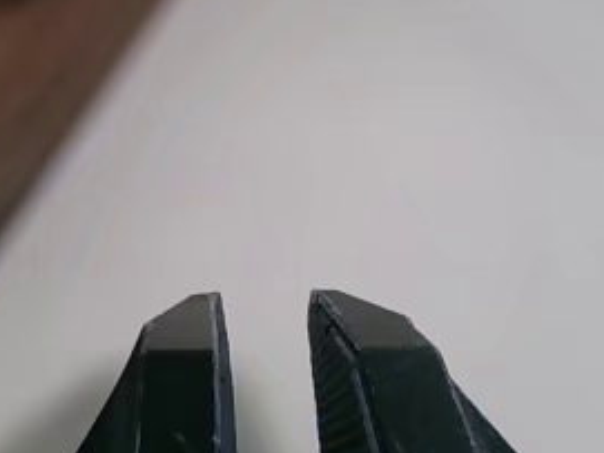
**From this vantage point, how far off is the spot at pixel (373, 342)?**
8.1 centimeters

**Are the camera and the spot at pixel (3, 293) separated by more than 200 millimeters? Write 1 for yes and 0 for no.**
0

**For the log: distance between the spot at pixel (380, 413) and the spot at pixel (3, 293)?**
6.7 centimeters

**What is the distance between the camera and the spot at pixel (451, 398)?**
7.5 centimeters

